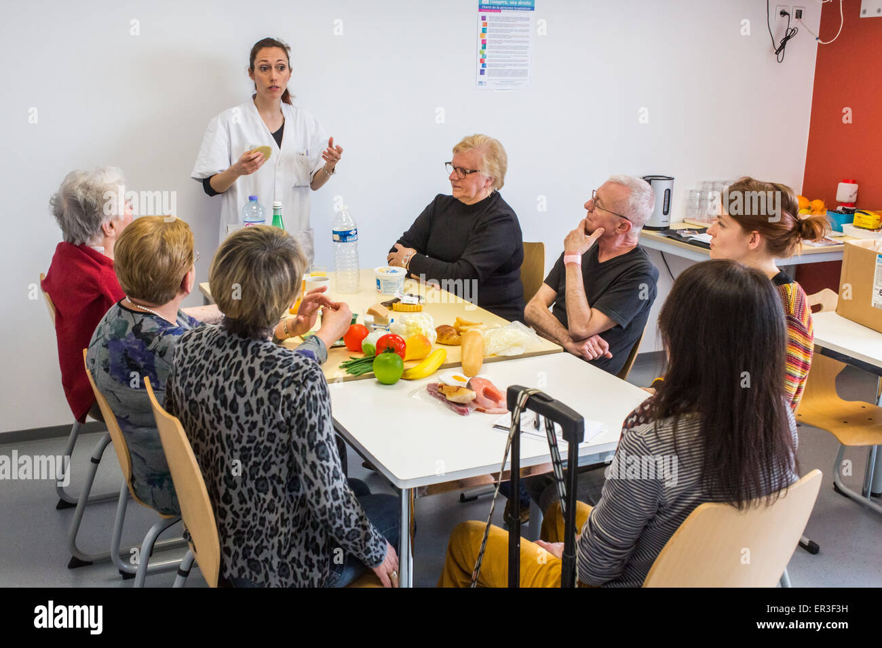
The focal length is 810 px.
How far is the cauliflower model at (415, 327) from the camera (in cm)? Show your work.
Endpoints: (389, 325), (436, 333)
True span ≈ 14.2 cm
Span in the image = √((436 − 389)² + (333 − 325)²) = 48 px
Distance from the camera = focal length × true span / span in the image = 810 × 14.2 / 48 = 239.6 cm
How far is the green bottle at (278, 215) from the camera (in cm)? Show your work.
Endpoints: (275, 201), (278, 227)
True span ≈ 9.8 cm
Span in the image = √((278 − 275)² + (227 − 201)²) = 26 px
Distance from the camera = focal length × true span / span in the image = 810 × 9.8 / 26 = 305.3 cm
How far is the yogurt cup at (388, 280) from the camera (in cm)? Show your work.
Endpoints: (374, 271), (406, 271)
True span ≈ 12.0 cm
Span in the image = 406 − 374 = 32 px
Distance from the camera = focal length × true span / span in the image = 810 × 12.0 / 32 = 303.8 cm
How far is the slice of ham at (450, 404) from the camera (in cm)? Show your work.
Endpoints: (427, 385), (470, 412)
True span ≈ 13.2 cm
Span in the image = √((470 − 427)² + (412 − 385)²) = 51 px
Distance from the camera = focal length × true span / span in the image = 810 × 13.2 / 51 = 209.6 cm
